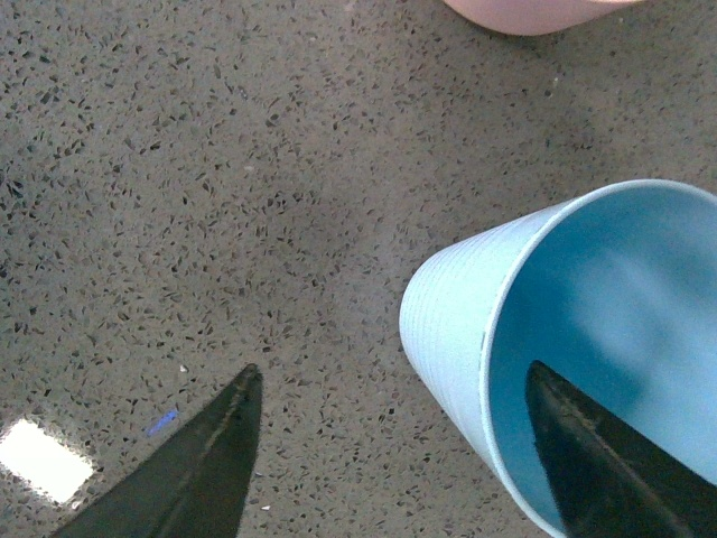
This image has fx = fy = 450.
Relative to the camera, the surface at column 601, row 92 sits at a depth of 18.2 cm.
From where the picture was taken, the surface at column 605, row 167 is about 18.3 cm away.
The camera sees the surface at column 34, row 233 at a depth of 13.5 cm.
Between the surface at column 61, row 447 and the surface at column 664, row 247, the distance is 18.1 cm.
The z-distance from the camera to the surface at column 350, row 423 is 16.0 cm.
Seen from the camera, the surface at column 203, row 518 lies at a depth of 6.9 cm.
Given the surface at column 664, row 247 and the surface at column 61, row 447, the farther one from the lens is the surface at column 61, row 447.
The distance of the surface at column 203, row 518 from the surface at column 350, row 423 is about 9.4 cm.
